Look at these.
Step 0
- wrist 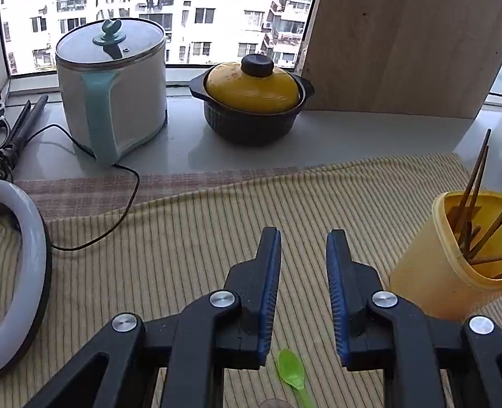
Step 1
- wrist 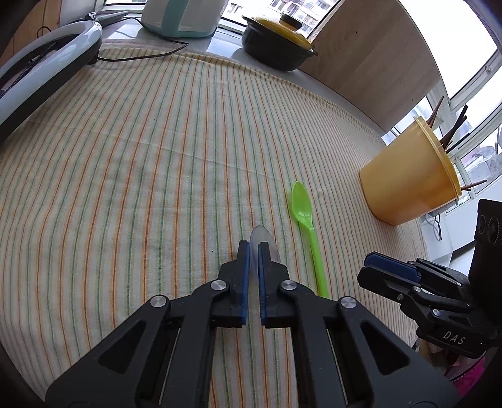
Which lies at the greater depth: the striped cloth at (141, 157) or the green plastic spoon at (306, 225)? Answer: the green plastic spoon
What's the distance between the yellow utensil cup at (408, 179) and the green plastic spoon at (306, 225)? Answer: 16.0 cm
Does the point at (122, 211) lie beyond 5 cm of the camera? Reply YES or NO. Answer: YES
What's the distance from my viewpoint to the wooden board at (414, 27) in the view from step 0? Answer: 47.9 cm
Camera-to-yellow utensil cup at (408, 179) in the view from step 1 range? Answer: 18.6 cm
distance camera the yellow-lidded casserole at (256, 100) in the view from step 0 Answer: 43.4 cm
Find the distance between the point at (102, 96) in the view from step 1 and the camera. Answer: 12.3 cm
